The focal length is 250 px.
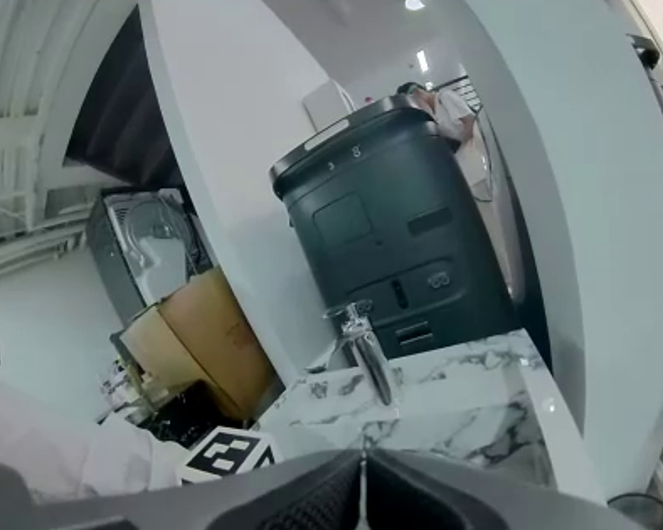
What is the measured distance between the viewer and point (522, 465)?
22.1 cm

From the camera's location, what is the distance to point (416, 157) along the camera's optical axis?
2.037ft

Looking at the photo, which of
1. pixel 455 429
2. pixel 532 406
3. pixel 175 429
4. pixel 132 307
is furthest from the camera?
pixel 132 307

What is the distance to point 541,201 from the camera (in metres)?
0.34

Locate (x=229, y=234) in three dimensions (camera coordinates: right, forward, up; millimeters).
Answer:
(-313, 784, 100)

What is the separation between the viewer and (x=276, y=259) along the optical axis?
3.004ft

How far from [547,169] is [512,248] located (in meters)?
0.73

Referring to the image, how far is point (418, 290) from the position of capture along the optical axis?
2.161 feet

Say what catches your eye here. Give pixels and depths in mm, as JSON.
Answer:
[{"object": "dark bin", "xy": [394, 241], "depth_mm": 665}, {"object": "faucet", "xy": [365, 345], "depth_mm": 334}]

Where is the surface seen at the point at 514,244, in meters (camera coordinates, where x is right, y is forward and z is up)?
(0.681, 0.834, 0.106)

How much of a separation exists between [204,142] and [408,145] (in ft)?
2.15

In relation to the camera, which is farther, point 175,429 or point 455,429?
point 175,429

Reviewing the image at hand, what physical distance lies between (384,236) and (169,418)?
2.553 ft

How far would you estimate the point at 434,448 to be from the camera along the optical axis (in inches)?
11.08

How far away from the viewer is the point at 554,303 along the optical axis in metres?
0.39

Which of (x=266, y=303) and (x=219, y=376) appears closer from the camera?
(x=219, y=376)

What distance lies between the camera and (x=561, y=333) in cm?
37.0

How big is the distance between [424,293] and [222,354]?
629mm
